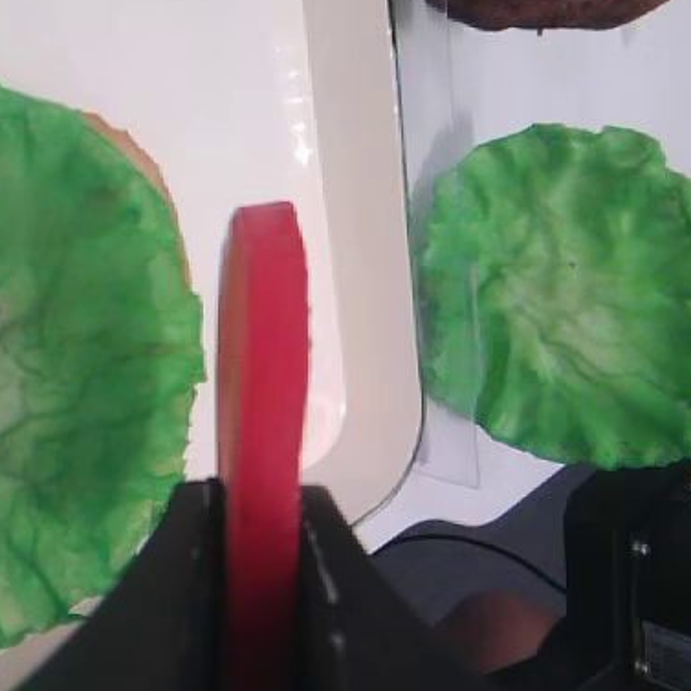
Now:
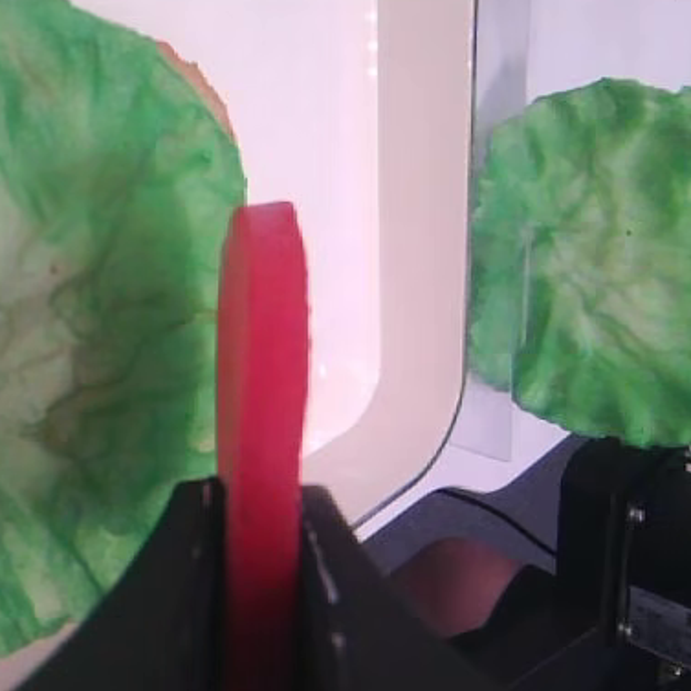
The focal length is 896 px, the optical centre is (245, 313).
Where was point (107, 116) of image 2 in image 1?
[40, 177]
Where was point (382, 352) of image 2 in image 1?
[346, 388]
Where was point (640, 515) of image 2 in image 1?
[644, 549]
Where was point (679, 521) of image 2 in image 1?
[683, 553]
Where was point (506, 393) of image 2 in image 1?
[472, 422]
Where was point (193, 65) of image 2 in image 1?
[123, 131]
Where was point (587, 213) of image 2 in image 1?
[533, 249]
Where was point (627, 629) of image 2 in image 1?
[644, 667]
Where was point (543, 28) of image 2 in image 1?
[487, 82]
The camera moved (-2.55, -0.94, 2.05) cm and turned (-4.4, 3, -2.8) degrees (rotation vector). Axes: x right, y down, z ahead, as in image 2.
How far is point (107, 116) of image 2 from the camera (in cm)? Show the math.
Same point in image 1: (40, 177)
Lens distortion: small
Corrected for the turn = (40, 177) rotated by (4.4, -3, 2.8) degrees = (-5, 92)
Shift in x = -5 - 107 = -112 px
Pixels from centre = -5 - 245 = -250 px
Depth = (focal length * move right - pixels from centre * move ahead) / shift = (896 * (-2.55) - (-250) * 2.05) / (-112) = (-2284.8 - (-512.5)) / (-112) = -1772.3 / (-112) = 15.8 cm
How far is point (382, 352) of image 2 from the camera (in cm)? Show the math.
Same point in image 1: (346, 388)
Lens distortion: small
Corrected for the turn = (346, 388) rotated by (4.4, -3, 2.8) degrees = (296, 323)
Shift in x = 296 - 382 = -86 px
Pixels from centre = 296 - 245 = 51 px
Depth = (focal length * move right - pixels from centre * move ahead) / shift = (896 * (-2.55) - 51 * 2.05) / (-86) = (-2284.8 - 104.55) / (-86) = -2389.35 / (-86) = 27.8 cm
